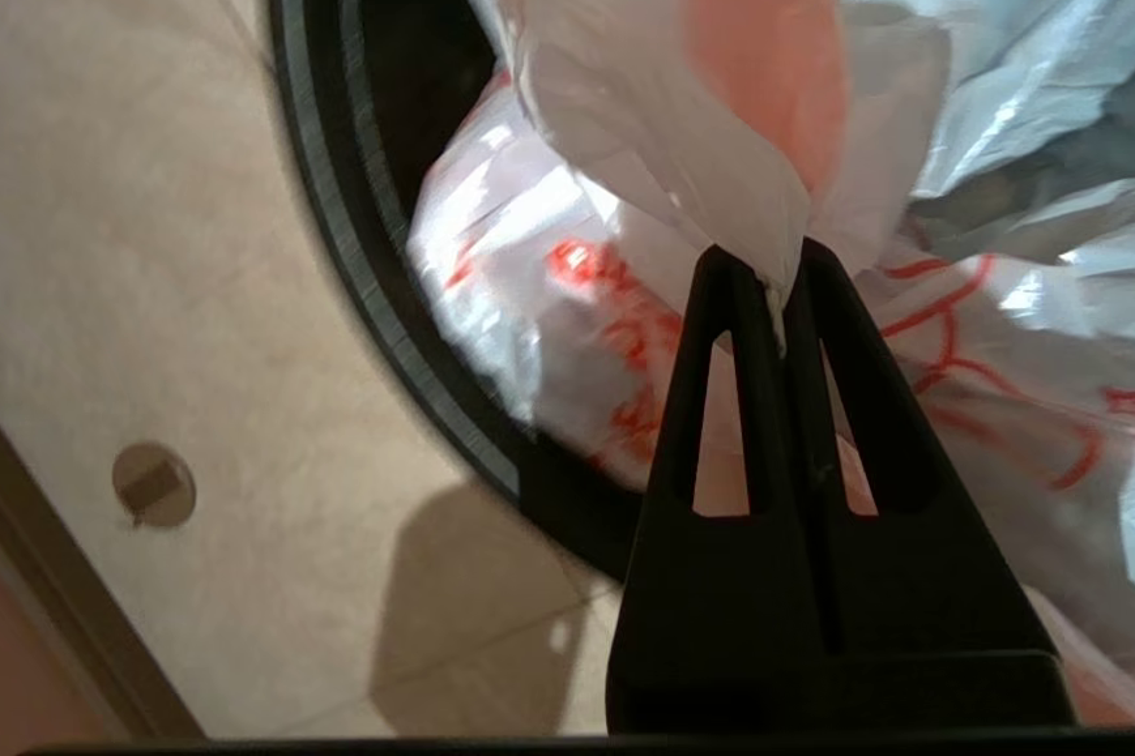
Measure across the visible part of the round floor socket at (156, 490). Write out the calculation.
True size ≈ 5.9 cm
Edges: (133, 443), (175, 526)
Size in pixels = √((175 - 133)² + (526 - 443)²) = 93 px
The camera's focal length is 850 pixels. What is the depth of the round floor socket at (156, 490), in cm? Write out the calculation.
Depth = focal length · true size / size in pixels = 850 · 5.9 / 93 = 53.9 cm
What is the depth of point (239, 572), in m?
0.54
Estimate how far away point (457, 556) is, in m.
0.51
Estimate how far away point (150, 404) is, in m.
0.52
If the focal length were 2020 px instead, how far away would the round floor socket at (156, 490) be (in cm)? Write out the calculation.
Depth = focal length · true size / size in pixels = 2020 · 5.9 / 93 = 128.2 cm
